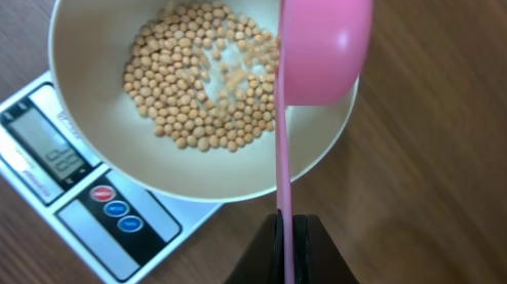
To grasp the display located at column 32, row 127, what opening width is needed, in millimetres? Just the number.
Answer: 19
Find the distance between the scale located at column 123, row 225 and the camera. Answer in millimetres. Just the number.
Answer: 231
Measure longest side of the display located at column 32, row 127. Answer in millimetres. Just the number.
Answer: 51
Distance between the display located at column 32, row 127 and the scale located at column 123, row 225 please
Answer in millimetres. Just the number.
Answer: 91
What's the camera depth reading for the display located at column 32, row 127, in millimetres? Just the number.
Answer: 224
